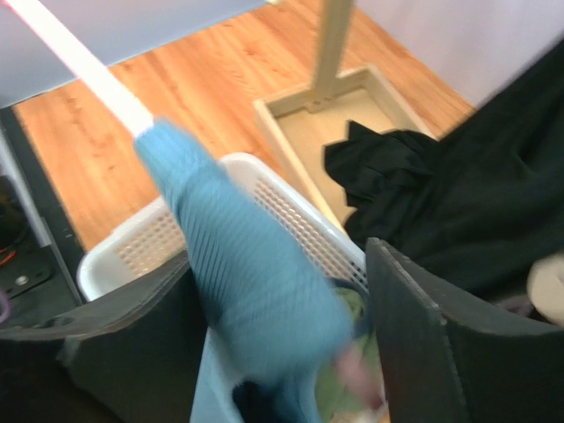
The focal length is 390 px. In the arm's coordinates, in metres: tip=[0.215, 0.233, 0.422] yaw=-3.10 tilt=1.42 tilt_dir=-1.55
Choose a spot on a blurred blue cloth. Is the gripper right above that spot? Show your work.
Blurred blue cloth: pixel (258, 268)
Spot straight below the gripper: (268, 379)
Error right in the image ≈ -0.010 m
Error up in the image ≈ -0.023 m (measured parallel to the ground, though from here the point appears above the landing spot)
Image right, in the arm's axes = (cos(yaw), sin(yaw)) = (cos(-3.10), sin(-3.10)) = (-0.999, -0.042)
Image up, in the arm's axes = (-sin(yaw), cos(yaw)) = (0.042, -0.999)
Move = error right × image right + error up × image up = -0.010 × (-0.999, -0.042) + (-0.023) × (0.042, -0.999) = (0.009, 0.023) m
Target = tip + move = (0.215, 0.233) + (0.009, 0.023) = (0.224, 0.256) m
Distance to move = √(0.009² + 0.023²) = 0.025 m
Lined up (within 0.02 m)? 0.025 ≥ 0.02, so no
